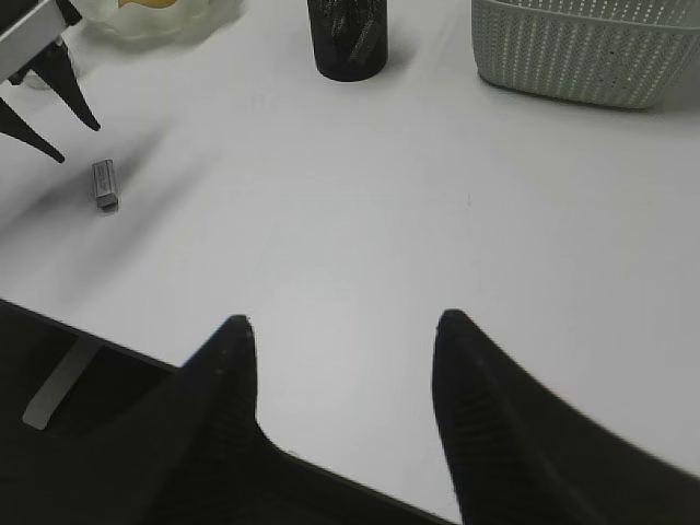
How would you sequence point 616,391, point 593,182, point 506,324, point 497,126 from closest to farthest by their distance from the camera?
point 616,391 < point 506,324 < point 593,182 < point 497,126

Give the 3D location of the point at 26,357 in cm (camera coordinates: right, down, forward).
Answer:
(-63.7, 22.5, 105.8)

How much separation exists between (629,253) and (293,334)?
24.4 centimetres

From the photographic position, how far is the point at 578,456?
6.8 cm

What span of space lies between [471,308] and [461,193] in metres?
0.106

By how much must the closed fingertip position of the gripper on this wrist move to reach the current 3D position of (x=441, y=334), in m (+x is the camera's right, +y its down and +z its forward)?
(0.019, -0.006, -0.010)

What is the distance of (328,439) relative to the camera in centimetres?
32.4

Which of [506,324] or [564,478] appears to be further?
[506,324]

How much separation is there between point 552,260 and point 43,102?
1.670 ft

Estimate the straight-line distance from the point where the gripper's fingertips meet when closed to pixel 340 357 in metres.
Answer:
0.239

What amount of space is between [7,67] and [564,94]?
42.1 centimetres

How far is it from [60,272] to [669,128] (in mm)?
506

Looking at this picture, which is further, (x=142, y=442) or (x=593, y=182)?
(x=593, y=182)

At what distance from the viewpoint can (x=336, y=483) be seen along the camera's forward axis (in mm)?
329

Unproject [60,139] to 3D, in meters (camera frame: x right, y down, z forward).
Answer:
(-0.276, -0.097, 0.511)

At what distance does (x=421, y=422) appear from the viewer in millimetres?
325

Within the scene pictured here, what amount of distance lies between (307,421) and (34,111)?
1.418 ft

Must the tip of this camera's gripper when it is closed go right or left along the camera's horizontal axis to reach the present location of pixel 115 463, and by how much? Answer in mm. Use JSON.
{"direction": "left", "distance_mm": 28}

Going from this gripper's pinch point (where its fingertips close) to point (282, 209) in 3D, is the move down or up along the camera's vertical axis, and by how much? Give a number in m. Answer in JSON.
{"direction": "up", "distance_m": 0.052}

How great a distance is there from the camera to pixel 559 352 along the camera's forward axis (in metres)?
0.344

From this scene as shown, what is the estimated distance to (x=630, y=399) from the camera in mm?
323

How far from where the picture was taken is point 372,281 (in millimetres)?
387

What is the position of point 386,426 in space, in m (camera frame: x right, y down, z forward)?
(0.021, 0.111, 0.325)

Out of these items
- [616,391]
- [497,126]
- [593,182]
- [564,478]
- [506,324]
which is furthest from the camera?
[497,126]

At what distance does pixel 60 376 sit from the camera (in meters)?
1.027

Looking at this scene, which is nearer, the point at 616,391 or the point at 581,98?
the point at 616,391

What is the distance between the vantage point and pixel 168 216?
0.442 m
